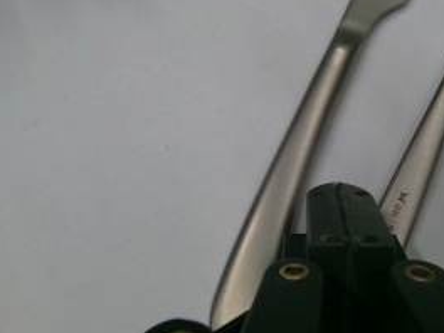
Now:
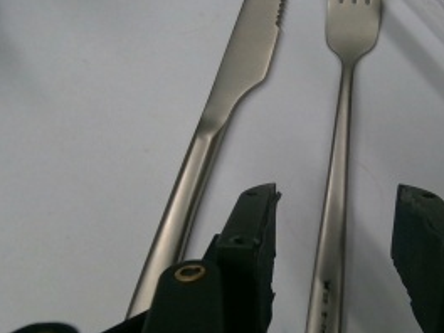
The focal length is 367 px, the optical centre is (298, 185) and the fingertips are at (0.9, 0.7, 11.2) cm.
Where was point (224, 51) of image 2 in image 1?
out of view
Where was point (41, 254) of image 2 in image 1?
[133, 166]
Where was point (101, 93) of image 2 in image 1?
[219, 5]
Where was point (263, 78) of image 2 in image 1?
[404, 0]
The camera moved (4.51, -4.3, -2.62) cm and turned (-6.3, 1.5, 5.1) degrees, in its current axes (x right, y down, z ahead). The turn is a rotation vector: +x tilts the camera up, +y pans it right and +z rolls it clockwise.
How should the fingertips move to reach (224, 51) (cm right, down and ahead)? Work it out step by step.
Same point in image 1: out of view, so can't triangulate
Depth by eye ≈ 16.3 cm
Right of the camera = (x − centre x) × depth / focal length = (224 − 298) × 16.3 / 367 = -3.3 cm
Down from the camera = (y − centre y) × depth / focal length = (51 − 185) × 16.3 / 367 = -6.0 cm
From the fingertips = (right, down, depth) − fingertips = (-3.3, -6.0, 16.3) − (0.9, 0.7, 11.2) = (-4.2, -6.7, 5.1) cm
Between the fingers? no
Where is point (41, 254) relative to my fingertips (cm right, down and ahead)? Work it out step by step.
Same point in image 1: (133, 166)
Lens distortion: small
Without the rotation = (133, 166) rotated by (6.3, -1.5, -5.1) degrees = (117, 140)
Disparity in y = 140 − 254 = -114 px
Pixels from centre = 140 − 185 = -45 px
Depth = (focal length × move down − pixels from centre × move ahead) / disparity = (367 × (-4.3) − (-45) × (-2.62)) / (-114) = (-1578.1 − 117.9) / (-114) = -1696 / (-114) = 14.9 cm
Right of the camera ≈ -10.6 cm
Down from the camera ≈ 2.9 cm
From the fingertips = (right, down, depth) − fingertips = (-10.6, 2.9, 14.9) − (0.9, 0.7, 11.2) = (-11.5, 2.2, 3.7) cm
Between the fingers? no
